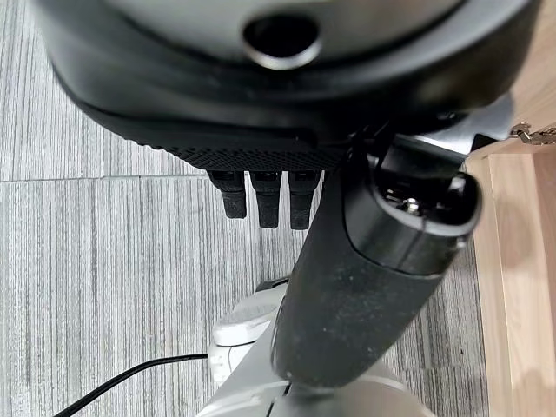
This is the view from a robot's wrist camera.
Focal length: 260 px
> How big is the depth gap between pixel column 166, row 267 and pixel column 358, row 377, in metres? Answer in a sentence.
Pixel column 166, row 267 is 0.467m farther back.
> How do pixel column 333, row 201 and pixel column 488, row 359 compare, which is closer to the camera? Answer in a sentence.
Pixel column 333, row 201 is closer.
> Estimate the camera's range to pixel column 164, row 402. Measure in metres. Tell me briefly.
Maybe 0.546m.
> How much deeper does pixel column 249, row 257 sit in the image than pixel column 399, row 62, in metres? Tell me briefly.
Approximately 0.538m.
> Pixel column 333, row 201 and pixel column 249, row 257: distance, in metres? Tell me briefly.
Roughly 0.533m in a straight line.
